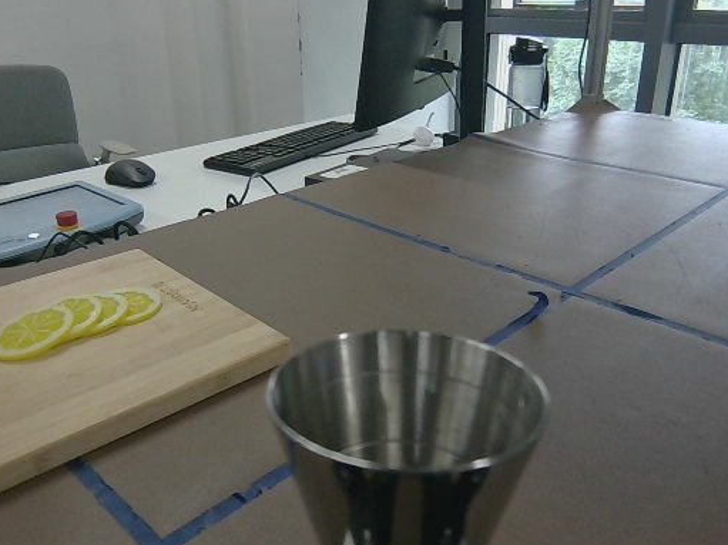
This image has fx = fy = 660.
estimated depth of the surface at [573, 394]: 43.7 centimetres.
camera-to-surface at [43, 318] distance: 47.7 centimetres.
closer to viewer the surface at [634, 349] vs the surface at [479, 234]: The surface at [634, 349].
